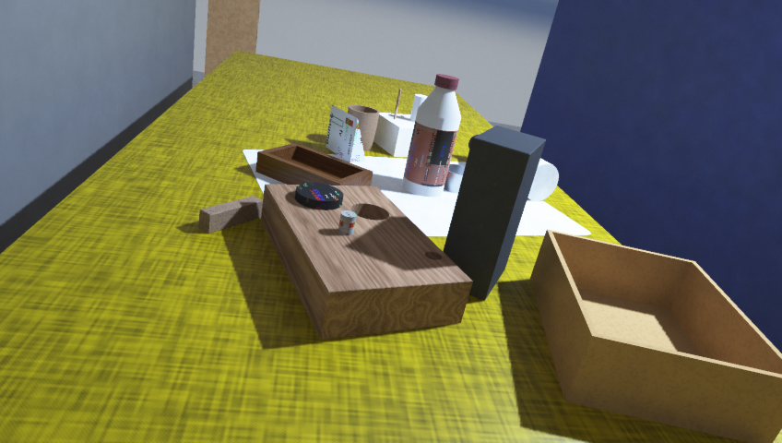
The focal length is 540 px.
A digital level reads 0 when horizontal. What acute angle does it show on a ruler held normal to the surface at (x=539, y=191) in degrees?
Roughly 0 deg.
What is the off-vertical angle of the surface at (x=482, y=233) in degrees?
Roughly 0 deg.
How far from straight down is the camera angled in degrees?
Roughly 67 deg.
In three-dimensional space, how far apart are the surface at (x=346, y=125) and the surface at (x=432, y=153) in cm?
Roughly 16 cm.
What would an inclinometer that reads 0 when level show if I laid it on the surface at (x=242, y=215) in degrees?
Roughly 90 deg.
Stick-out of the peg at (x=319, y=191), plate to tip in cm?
Roughly 1 cm.
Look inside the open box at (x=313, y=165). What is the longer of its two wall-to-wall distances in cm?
Roughly 11 cm.
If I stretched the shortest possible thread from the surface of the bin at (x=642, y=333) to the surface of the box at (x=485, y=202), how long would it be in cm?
Roughly 3 cm.
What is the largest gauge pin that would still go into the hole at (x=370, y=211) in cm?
Roughly 4 cm.
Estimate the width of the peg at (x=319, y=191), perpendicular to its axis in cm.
Roughly 5 cm.
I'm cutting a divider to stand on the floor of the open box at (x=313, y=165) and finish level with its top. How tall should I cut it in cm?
Roughly 2 cm.
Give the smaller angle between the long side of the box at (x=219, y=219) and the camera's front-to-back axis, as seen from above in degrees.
Roughly 29 deg.
